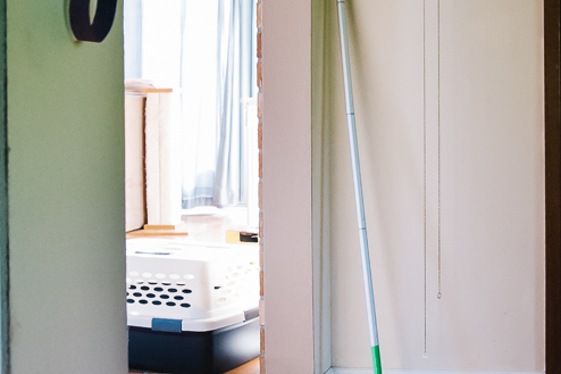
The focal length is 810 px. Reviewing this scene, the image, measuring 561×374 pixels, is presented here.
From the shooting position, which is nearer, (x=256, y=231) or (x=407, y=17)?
(x=407, y=17)

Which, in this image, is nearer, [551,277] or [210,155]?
[551,277]

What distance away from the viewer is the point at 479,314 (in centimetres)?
209

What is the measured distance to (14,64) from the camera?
0.87m

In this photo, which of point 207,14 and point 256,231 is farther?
point 207,14

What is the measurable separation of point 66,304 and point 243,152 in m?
4.65

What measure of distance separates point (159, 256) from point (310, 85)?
0.70 m

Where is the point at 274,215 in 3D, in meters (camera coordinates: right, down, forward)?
(-0.01, 0.07, 2.04)

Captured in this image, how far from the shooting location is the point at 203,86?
5.66 meters

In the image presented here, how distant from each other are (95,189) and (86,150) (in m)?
0.06

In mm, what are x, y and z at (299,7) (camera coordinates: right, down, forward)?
(46, -444, 1983)

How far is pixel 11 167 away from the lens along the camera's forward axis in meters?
0.87

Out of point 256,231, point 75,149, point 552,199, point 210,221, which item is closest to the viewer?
point 75,149

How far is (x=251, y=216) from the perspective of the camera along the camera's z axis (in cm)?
444

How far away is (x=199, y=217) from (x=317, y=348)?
3429 millimetres

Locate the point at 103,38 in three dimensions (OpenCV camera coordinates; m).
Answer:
(-0.22, -0.19, 1.05)

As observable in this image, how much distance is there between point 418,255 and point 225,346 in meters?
0.64

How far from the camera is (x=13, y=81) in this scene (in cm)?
87

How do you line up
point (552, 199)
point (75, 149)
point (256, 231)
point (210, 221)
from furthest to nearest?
point (210, 221)
point (256, 231)
point (552, 199)
point (75, 149)

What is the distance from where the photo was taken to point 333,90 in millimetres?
2140

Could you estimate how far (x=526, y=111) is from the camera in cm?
201

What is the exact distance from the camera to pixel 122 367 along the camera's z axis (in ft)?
3.86

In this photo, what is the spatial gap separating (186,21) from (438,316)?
3.94m
